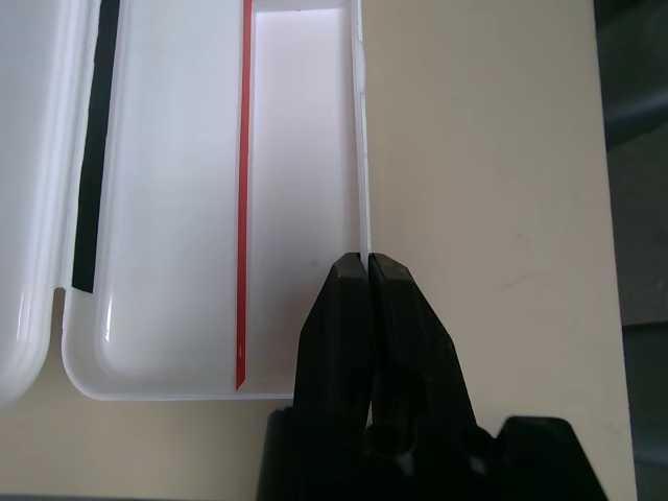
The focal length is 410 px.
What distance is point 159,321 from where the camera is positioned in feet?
0.427

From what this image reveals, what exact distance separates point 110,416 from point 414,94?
6.03 inches

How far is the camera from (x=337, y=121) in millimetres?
142

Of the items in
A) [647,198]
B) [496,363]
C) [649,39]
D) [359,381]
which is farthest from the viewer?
[647,198]

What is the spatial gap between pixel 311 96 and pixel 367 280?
0.076 metres

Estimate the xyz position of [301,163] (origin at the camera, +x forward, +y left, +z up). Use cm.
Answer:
(14.0, 1.1, 3.0)

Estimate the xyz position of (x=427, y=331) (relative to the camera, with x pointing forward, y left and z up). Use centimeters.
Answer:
(8.4, -1.9, -1.6)

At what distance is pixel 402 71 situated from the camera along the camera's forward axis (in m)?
0.152

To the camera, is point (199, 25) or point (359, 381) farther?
point (199, 25)

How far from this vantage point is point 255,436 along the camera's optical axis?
13.0cm

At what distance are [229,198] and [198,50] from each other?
2.38 inches

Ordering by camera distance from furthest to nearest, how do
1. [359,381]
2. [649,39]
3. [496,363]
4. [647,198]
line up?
[647,198] > [649,39] > [496,363] > [359,381]

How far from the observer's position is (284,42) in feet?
0.488

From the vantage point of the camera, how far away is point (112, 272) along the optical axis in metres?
0.132

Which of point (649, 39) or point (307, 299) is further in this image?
point (649, 39)

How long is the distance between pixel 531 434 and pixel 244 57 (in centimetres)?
14.4

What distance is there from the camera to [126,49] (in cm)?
15.0

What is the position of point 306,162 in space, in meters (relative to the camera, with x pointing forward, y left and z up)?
(0.140, 0.009, 0.031)

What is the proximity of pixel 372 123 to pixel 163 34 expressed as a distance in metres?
0.087

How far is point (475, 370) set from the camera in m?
0.129

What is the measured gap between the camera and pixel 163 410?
132mm
